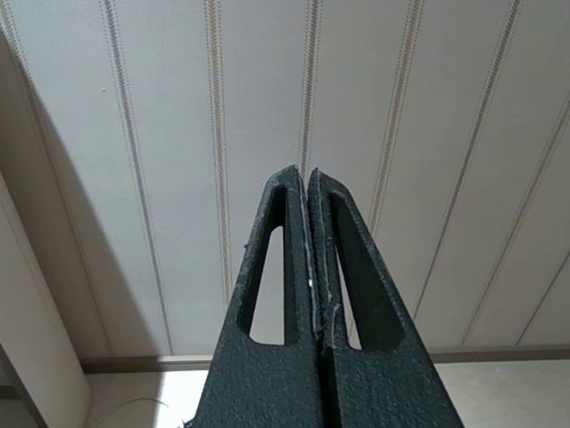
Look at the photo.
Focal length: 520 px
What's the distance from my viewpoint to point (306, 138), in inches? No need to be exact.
28
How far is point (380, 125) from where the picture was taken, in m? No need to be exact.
0.69
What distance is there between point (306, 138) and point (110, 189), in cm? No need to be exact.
31
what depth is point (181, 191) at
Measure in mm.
781
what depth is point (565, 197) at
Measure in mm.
755
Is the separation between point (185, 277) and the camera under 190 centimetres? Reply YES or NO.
YES.
